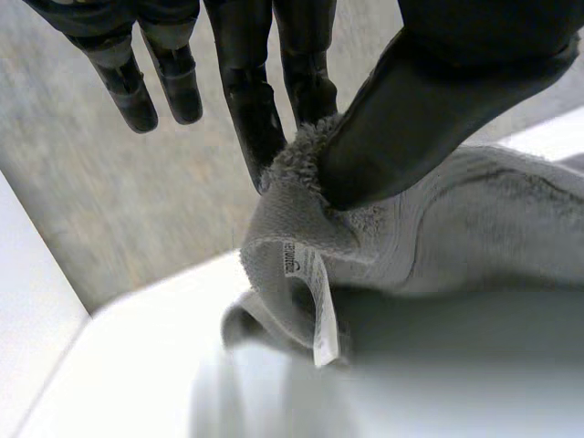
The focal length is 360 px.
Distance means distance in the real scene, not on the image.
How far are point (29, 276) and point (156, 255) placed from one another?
0.577 ft

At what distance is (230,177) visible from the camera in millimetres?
594

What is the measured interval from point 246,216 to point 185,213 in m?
0.101

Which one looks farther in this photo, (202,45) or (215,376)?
(202,45)

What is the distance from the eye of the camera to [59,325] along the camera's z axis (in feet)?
1.604

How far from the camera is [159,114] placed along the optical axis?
546 millimetres

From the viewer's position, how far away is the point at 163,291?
556mm

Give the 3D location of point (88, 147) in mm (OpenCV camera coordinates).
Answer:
(-308, -112, 535)

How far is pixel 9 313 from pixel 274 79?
18.75 inches

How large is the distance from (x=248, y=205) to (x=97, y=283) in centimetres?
27.9

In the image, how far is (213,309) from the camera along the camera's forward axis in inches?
17.48

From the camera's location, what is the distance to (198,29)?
0.530m

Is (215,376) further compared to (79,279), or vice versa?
(79,279)

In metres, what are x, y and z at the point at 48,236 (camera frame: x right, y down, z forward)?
(-0.379, 0.023, 0.551)

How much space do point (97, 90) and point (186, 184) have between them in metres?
0.185

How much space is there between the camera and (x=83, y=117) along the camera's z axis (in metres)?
0.524

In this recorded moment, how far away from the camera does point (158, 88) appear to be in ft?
1.757

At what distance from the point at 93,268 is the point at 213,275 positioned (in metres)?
0.203

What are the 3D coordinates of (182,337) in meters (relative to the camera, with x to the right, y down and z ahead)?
(-0.126, 0.132, 0.409)

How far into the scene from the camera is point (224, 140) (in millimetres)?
578

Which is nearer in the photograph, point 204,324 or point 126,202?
point 204,324
